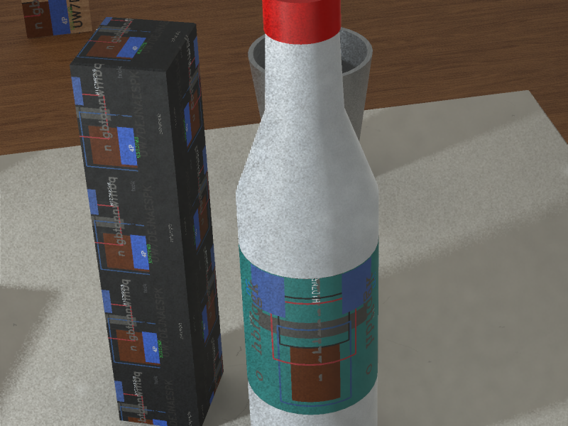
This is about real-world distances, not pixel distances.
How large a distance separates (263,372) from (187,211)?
0.079m

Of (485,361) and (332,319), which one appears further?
(485,361)

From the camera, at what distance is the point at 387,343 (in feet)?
2.228

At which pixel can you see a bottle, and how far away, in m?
[308, 234], 0.524 m

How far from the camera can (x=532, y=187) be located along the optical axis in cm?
79.6

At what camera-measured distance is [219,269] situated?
73.8 centimetres

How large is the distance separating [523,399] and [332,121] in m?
0.203

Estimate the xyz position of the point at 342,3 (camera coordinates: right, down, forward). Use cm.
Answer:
(11.1, -39.9, 249.4)

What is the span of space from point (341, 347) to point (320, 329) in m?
0.015

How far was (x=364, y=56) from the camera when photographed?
0.777m

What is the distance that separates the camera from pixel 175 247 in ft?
1.866

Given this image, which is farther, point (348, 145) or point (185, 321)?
point (185, 321)

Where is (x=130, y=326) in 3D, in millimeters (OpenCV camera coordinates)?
(-70, 52, 601)

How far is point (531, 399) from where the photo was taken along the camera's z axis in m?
0.640

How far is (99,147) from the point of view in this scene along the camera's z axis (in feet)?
1.798

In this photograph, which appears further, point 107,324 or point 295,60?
point 107,324

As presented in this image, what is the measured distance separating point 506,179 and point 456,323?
0.476 ft

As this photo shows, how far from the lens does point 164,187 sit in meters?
0.552
